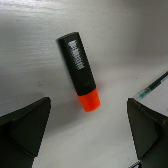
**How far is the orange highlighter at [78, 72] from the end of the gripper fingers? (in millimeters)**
35 mm

